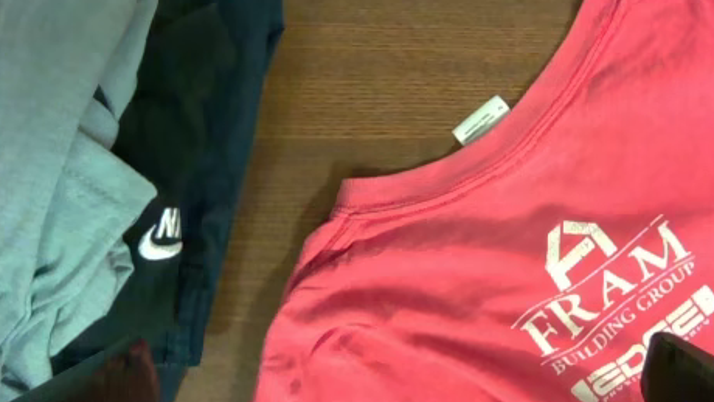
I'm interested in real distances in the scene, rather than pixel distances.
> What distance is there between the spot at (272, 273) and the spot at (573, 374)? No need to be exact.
They're about 176 mm apart.
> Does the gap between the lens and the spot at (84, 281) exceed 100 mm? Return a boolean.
true
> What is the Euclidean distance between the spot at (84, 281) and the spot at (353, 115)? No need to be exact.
That's roughly 150 mm.
